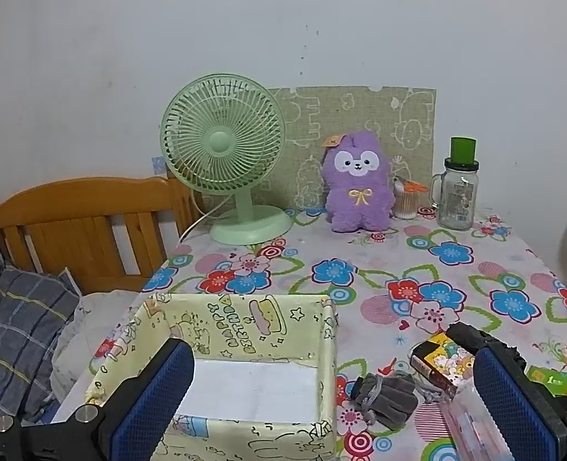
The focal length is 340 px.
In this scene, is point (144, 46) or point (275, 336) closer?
point (275, 336)

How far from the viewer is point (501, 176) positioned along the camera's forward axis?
0.719 meters

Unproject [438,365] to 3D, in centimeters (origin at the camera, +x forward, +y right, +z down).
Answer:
(30.9, 15.8, 14.1)

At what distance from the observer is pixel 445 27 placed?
60.3 centimetres

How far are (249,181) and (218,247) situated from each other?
0.492 feet

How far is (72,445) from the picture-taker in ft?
0.181

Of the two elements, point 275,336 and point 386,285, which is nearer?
point 275,336

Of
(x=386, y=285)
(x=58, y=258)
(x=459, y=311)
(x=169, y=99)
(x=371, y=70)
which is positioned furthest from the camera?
(x=58, y=258)

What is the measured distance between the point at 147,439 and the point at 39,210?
1.114 meters

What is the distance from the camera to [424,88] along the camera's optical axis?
2.208 feet

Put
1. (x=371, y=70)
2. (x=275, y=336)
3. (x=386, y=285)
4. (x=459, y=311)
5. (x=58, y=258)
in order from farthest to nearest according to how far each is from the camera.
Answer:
1. (x=58, y=258)
2. (x=371, y=70)
3. (x=386, y=285)
4. (x=459, y=311)
5. (x=275, y=336)

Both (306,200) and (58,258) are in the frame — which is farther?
(58,258)

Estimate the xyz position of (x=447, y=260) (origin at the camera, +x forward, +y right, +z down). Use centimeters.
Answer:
(53.9, 28.0, 5.0)

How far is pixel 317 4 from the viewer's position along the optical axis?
2.056 ft

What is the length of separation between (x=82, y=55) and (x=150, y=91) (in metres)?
0.260

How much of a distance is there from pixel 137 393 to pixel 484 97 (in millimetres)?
838

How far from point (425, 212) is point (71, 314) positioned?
963mm

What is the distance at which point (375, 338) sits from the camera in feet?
1.286

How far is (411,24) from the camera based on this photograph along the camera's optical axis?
24.22 inches

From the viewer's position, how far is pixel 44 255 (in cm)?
96.4

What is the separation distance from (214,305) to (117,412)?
0.272 metres

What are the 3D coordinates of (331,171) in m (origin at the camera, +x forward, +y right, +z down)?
(0.693, 0.097, -0.122)

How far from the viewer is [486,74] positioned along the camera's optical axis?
62.9 cm
